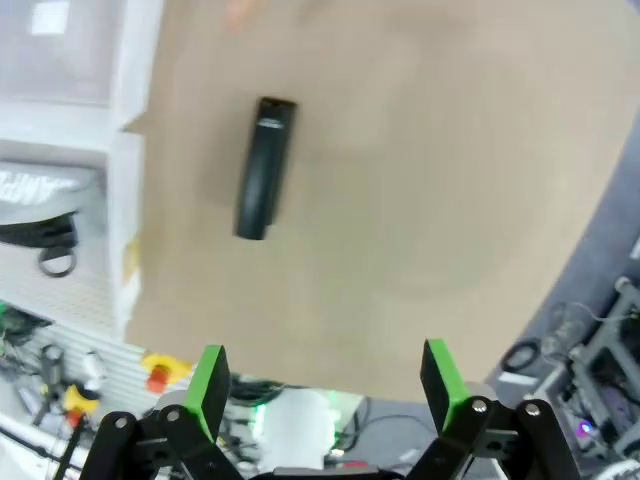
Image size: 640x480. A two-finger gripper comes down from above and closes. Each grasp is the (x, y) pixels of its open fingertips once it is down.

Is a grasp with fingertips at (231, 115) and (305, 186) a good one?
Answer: Yes

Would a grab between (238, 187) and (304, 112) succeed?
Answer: No

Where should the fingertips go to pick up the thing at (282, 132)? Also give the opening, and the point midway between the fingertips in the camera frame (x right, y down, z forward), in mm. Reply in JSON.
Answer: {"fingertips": [[237, 160], [296, 172]], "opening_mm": 52, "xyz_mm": [-47, -67, 299]}

